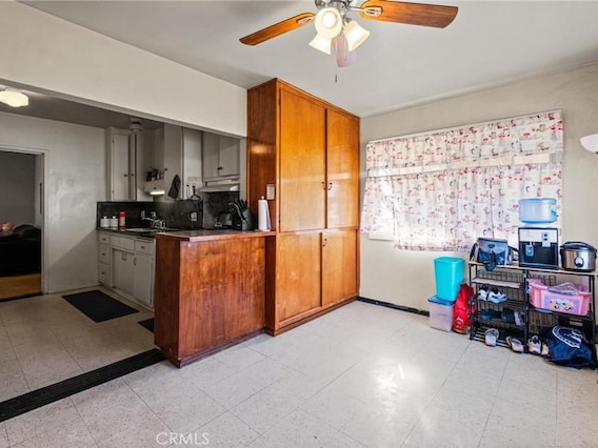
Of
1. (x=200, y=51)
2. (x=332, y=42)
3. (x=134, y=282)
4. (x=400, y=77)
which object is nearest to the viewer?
(x=332, y=42)

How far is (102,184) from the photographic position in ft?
15.6

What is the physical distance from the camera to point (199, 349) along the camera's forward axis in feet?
7.98

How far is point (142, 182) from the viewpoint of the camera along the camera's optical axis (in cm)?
479

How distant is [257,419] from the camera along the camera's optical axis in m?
1.75

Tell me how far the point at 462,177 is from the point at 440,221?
20.4 inches

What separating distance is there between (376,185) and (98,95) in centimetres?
297

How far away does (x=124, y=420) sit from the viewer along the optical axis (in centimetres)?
173

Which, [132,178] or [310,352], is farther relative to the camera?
[132,178]

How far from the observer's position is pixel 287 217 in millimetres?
3035

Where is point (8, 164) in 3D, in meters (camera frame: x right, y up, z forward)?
(-6.72, 1.38, 6.96)

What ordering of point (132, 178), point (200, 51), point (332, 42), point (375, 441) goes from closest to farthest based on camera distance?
point (375, 441) < point (332, 42) < point (200, 51) < point (132, 178)

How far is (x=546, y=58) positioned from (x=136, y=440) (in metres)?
3.93

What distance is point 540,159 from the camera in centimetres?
278

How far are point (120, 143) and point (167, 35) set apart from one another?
3.12 meters

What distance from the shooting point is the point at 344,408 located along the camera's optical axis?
1.85 m

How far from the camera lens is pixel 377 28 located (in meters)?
2.07

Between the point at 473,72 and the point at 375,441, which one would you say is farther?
the point at 473,72

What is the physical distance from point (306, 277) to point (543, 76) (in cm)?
297

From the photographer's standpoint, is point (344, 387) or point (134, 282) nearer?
point (344, 387)

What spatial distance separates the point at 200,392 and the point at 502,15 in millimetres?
3150

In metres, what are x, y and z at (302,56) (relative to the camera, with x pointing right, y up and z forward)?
(0.03, 1.36, 2.45)

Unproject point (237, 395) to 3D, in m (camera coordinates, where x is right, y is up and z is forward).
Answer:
(-0.40, -1.13, 1.97)
